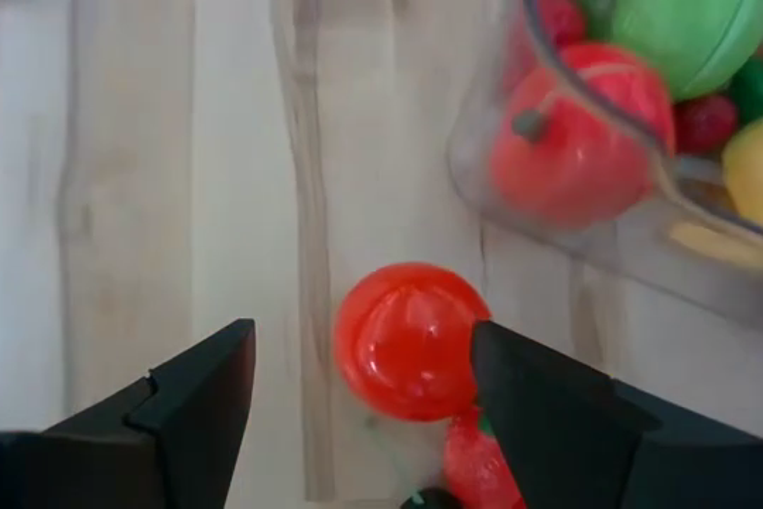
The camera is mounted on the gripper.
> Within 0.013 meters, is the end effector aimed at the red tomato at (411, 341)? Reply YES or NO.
NO
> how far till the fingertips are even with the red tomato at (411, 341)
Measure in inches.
1.2 inches
